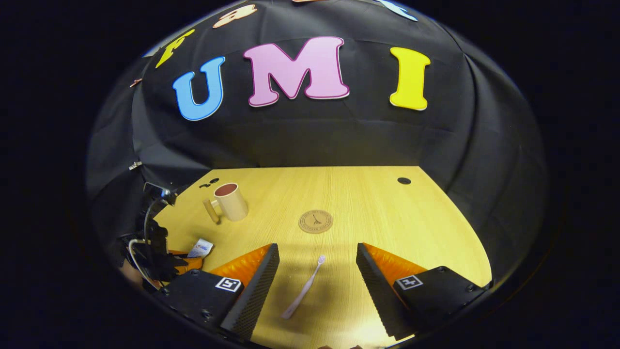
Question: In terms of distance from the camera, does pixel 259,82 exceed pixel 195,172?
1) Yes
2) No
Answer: 2

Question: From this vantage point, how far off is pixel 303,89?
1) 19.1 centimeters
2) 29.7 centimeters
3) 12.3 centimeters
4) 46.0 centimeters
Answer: 4

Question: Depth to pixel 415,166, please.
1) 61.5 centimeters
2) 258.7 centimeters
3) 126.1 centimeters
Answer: 1

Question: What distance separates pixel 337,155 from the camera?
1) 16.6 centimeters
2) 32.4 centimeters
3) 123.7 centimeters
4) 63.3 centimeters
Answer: 4

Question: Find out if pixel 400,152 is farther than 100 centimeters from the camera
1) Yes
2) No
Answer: 2

